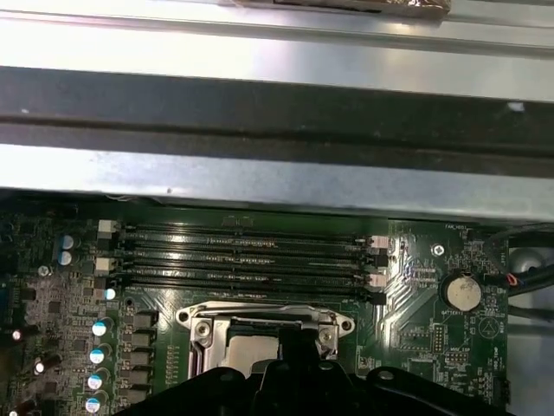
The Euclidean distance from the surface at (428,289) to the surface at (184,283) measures 14.2 centimeters.
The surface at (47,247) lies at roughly 19.8 centimeters from the camera.
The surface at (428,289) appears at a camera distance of 20.1 centimeters.
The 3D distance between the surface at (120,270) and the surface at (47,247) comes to 4.9 centimeters.
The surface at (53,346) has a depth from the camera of 19.4 centimeters.
